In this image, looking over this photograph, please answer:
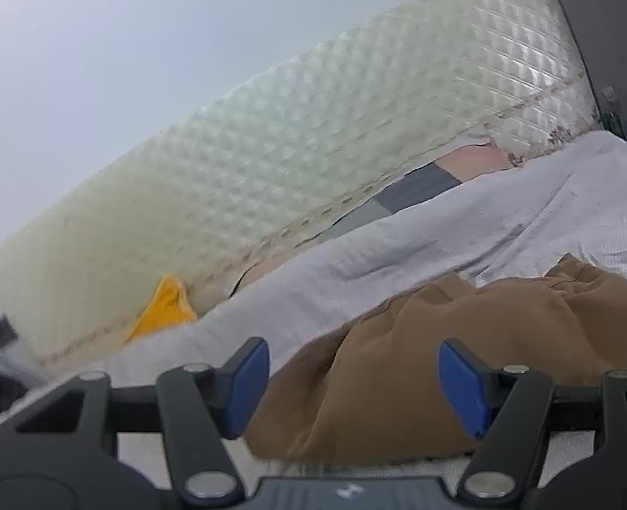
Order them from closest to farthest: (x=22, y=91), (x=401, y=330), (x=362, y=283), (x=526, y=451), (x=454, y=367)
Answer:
(x=526, y=451) < (x=454, y=367) < (x=401, y=330) < (x=362, y=283) < (x=22, y=91)

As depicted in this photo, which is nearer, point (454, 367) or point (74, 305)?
point (454, 367)

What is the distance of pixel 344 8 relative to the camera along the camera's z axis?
3.524 feet

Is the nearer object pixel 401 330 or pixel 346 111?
pixel 401 330

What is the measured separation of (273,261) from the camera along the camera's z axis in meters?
1.119

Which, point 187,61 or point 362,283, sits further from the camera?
point 187,61

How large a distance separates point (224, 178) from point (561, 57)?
937 mm

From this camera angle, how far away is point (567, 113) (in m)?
1.091

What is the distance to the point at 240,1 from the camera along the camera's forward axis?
105.9 cm

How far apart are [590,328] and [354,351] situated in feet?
0.939

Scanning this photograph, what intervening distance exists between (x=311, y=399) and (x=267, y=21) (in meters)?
0.913

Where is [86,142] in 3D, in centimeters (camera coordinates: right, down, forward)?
(-60.4, -28.7, 112.7)

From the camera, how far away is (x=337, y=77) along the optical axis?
108.4 centimetres

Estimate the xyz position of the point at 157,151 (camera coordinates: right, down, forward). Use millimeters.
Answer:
(-387, -250, 1108)

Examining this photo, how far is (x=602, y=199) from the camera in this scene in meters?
0.740

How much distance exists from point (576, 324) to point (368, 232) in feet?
1.514

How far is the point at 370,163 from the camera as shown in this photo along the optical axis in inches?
44.10

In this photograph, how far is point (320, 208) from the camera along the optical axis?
3.743ft

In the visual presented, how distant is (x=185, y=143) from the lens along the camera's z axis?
1107 mm

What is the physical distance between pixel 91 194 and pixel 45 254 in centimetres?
22.5

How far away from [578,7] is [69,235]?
1.524m

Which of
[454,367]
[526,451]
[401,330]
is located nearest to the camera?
[526,451]

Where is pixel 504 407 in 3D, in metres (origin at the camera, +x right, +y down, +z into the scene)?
(0.034, 0.028, 0.077)
